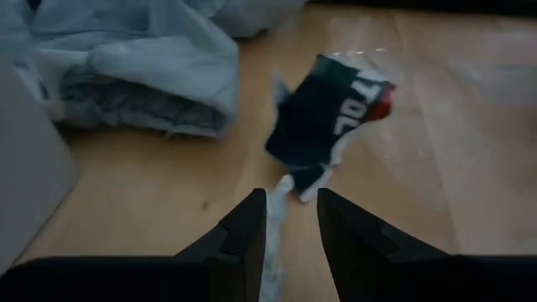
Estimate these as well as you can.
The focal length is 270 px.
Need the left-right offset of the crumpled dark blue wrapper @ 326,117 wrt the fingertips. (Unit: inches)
Right 1.0 in.
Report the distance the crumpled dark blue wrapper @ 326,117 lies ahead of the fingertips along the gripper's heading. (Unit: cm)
7.4 cm.
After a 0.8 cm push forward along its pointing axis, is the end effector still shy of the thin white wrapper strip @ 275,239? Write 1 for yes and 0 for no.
1
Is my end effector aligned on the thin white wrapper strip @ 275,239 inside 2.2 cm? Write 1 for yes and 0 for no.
0
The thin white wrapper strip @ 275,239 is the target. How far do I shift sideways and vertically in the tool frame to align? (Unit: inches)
Left 0.3 in / down 1.3 in.
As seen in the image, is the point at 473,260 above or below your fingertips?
Below.
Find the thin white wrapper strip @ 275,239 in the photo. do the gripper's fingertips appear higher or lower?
Higher.
